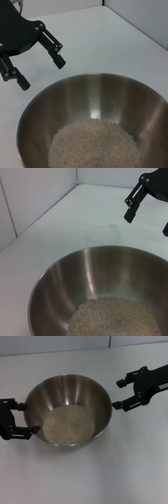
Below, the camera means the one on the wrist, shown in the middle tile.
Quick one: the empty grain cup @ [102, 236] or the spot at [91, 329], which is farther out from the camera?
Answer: The empty grain cup @ [102, 236]
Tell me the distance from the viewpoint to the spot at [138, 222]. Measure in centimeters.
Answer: 59 cm
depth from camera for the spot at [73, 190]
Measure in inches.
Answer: 31 in
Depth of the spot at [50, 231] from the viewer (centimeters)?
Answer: 58 cm
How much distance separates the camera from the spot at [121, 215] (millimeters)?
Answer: 628 mm
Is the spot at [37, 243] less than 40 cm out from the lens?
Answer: No
